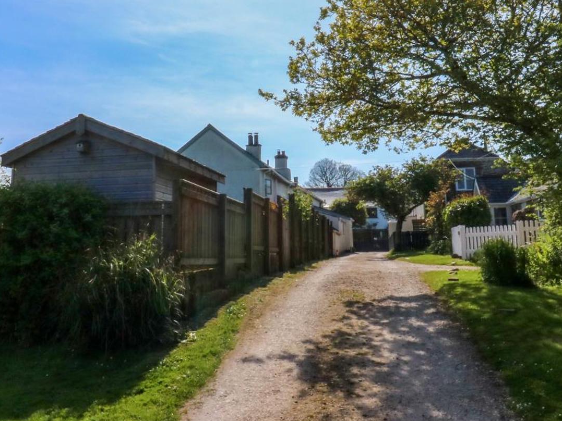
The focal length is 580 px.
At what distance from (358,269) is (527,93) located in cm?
685

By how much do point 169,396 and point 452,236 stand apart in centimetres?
2197

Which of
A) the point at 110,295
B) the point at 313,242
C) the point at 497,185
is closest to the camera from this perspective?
the point at 110,295

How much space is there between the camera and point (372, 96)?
15637 millimetres

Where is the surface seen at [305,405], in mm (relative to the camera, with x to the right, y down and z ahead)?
(234, 1958, 6015)

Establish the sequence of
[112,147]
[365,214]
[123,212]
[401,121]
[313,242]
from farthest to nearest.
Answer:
[365,214] → [313,242] → [401,121] → [112,147] → [123,212]

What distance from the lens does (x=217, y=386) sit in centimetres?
660

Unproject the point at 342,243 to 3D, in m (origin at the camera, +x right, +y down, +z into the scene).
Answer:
(4.69, 2.46, 45.63)

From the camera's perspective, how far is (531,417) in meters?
5.57

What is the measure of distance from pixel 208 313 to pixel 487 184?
3753 cm

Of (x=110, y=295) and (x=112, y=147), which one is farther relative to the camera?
(x=112, y=147)

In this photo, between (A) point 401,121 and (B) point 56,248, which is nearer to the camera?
(B) point 56,248

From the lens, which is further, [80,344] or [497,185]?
[497,185]

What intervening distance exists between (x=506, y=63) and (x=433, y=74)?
1.85m

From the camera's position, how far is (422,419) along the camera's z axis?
5683 mm

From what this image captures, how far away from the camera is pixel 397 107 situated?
1567cm

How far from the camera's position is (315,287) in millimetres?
13352

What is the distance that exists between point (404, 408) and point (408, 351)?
6.58 ft

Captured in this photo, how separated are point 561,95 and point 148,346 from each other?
7.45 metres

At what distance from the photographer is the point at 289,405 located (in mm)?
6029

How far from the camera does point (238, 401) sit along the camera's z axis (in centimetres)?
616

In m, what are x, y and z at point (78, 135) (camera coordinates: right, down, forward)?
(-4.37, -1.63, 12.19)

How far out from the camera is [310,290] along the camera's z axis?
12.9 metres
